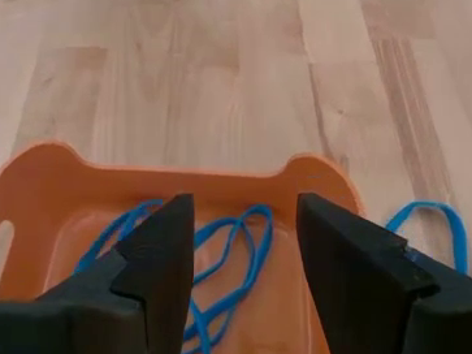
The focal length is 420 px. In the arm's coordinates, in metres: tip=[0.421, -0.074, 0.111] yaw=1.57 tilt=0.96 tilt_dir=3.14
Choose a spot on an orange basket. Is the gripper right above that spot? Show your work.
Orange basket: pixel (57, 195)
Going straight down, the gripper lands at: (229, 318)
Gap right in the image ≈ -0.086 m
Gap up in the image ≈ 0.052 m
Image right, in the arm's axes = (cos(yaw), sin(yaw)) = (cos(1.57), sin(1.57)) = (0.001, 1.000)
Image up, in the arm's axes = (-sin(yaw), cos(yaw)) = (-1.000, 0.001)
Move = gap right × image right + gap up × image up = -0.086 × (0.001, 1.000) + 0.052 × (-1.000, 0.001) = (-0.052, -0.086) m
Goal = tip + move = (0.421, -0.074) + (-0.052, -0.086) = (0.369, -0.160) m
Distance to move = √((-0.052)² + (-0.086)²) = 0.100 m
Lined up (within 0.02 m)? 0.100 ≥ 0.02, so no
